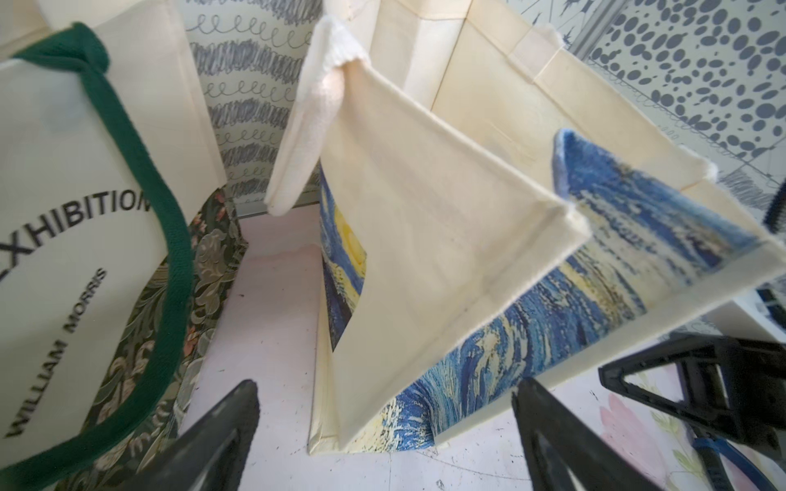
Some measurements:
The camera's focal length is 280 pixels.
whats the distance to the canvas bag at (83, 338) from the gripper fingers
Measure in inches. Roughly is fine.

7

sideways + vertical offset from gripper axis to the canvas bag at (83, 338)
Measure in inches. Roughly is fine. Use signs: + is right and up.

[-7, -1]

